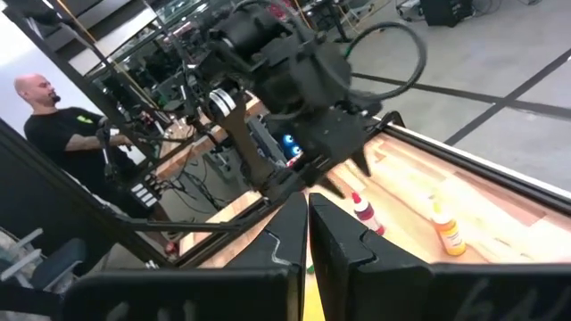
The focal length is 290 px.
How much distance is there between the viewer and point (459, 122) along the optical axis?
6.469 feet

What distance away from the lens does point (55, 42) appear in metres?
3.85

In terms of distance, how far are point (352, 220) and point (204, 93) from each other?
0.49 meters

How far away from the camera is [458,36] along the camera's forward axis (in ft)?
9.59

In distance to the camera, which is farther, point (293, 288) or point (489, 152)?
point (489, 152)

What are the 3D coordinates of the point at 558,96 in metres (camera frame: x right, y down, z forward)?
(1.621, -0.361, 1.692)

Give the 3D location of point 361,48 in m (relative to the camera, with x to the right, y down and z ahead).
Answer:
(1.123, -1.573, 4.150)

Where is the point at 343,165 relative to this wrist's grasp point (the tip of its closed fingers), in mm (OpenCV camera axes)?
(160, 2, 723)

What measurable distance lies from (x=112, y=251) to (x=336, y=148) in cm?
366.6

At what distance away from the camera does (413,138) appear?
0.74 metres

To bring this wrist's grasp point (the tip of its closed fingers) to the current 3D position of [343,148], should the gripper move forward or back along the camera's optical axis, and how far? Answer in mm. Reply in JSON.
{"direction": "forward", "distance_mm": 222}

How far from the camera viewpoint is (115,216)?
2.317ft

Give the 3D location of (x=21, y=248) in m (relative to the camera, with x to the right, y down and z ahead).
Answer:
(-2.150, 0.743, 2.364)

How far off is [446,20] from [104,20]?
4733mm

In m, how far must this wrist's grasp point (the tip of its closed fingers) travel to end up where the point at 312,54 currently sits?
0.20

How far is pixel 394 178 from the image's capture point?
0.68 meters

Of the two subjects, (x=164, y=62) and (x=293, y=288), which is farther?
(x=164, y=62)

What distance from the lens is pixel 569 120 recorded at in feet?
5.05

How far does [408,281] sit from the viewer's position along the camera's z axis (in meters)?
0.04

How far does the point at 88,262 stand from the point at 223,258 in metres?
2.61

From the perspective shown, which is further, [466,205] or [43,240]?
[43,240]

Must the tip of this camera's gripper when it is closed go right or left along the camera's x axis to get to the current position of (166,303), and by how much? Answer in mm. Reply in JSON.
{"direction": "left", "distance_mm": 25}

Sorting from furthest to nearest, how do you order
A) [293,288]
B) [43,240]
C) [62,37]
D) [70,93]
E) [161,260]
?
[62,37] → [43,240] → [70,93] → [161,260] → [293,288]

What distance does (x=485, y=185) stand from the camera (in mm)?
543

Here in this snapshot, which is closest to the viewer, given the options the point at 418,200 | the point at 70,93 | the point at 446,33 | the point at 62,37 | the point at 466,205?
the point at 466,205

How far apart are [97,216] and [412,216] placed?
71.1cm

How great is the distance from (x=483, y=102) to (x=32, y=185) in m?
3.56
